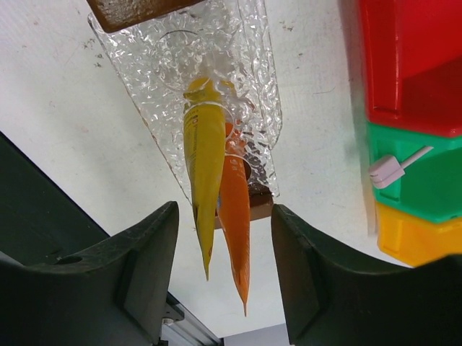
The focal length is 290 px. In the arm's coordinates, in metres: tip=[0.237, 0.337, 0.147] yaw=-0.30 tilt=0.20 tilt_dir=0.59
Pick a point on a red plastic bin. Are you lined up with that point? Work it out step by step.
Red plastic bin: pixel (413, 36)
Where the gripper would land: (206, 93)
Error right in the picture ≈ 0.172 m
Error up in the picture ≈ 0.045 m
Picture right, in the arm's axes = (cos(yaw), sin(yaw)) = (cos(-0.30), sin(-0.30)) = (0.955, -0.296)
Picture up, in the arm's axes = (-sin(yaw), cos(yaw)) = (0.296, 0.955)
Move = error right · picture right + error up · picture up = 0.172 · (0.955, -0.296) + 0.045 · (0.296, 0.955) = (0.178, -0.008) m
New position = tip + move = (0.237, 0.337) + (0.178, -0.008) = (0.415, 0.329) m
Distance to move = √(0.178² + (-0.008)²) = 0.178 m
Lined up (within 0.02 m)? 0.178 ≥ 0.02, so no
